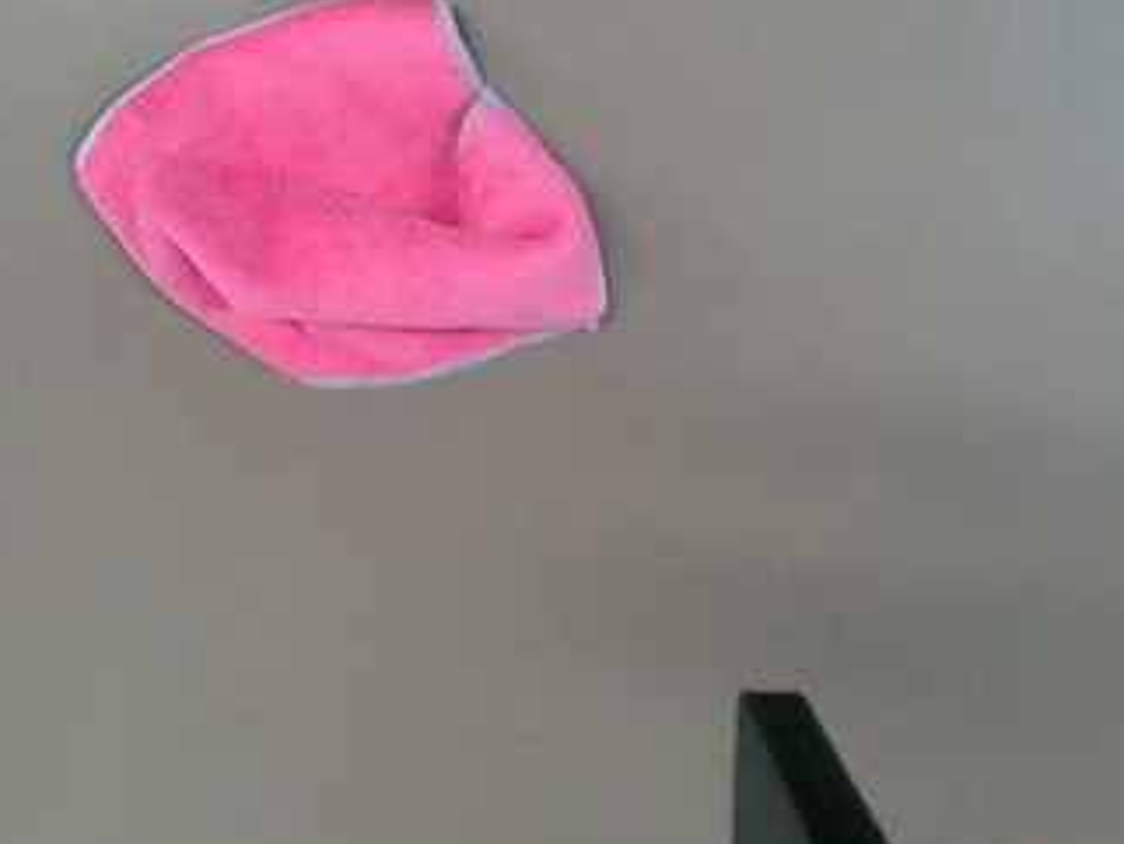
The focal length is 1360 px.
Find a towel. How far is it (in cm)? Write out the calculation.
Pixel: (316, 176)
Edge pixels: (142, 268), (537, 137)
Size in the image = √((537 - 142)² + (268 - 137)²) = 416 px
True size ≈ 17.1 cm
Distance from the camera = focal length × true size / size in the image = 1360 × 17.1 / 416 = 55.9 cm
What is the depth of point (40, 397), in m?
0.571
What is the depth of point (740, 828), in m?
0.143
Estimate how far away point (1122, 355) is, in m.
0.565
